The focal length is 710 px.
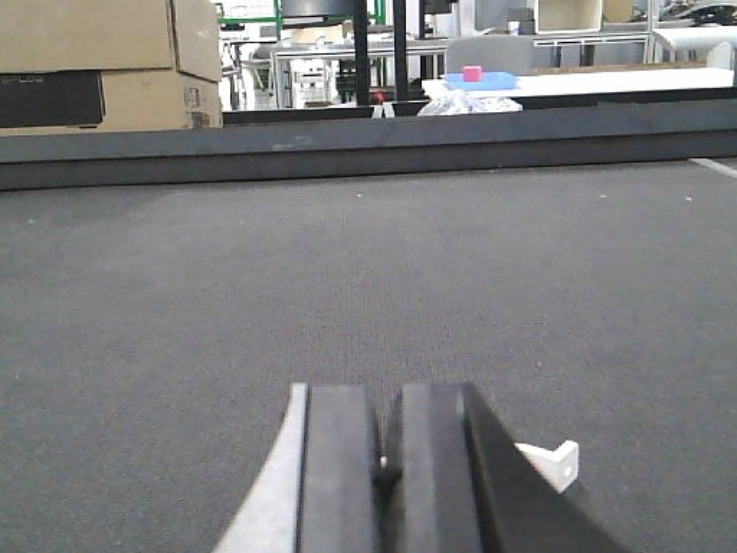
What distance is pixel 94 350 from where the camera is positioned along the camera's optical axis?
540 millimetres

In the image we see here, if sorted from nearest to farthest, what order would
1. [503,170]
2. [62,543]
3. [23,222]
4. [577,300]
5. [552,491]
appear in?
1. [552,491]
2. [62,543]
3. [577,300]
4. [23,222]
5. [503,170]

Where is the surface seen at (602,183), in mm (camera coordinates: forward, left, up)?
(893, -294, 117)

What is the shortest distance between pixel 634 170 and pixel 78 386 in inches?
29.17

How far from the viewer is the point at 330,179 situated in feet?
3.299

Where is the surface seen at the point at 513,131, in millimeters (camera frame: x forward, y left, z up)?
(988, -202, 202)

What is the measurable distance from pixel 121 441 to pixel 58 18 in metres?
0.768

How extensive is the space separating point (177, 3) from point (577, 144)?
59.5 cm

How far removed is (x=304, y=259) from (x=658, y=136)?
1.904 ft

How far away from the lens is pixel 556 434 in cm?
40.4

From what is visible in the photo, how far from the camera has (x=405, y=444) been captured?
0.097 m

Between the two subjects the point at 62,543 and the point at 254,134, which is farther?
the point at 254,134

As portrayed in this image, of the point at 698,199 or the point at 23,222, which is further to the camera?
the point at 23,222

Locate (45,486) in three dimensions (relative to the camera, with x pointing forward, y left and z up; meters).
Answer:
(0.389, 0.170, -0.110)

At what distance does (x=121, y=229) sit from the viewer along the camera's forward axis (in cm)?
82.8

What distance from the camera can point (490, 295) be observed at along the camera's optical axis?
23.22 inches

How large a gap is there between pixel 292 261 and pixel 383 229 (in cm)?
12.6

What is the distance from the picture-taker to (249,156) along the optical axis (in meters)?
1.017

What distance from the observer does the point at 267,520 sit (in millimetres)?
88

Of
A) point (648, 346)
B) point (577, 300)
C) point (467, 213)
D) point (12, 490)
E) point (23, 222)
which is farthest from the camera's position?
point (23, 222)

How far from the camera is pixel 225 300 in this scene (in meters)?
0.616

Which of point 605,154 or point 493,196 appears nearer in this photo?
point 493,196

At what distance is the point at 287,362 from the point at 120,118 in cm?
66.3
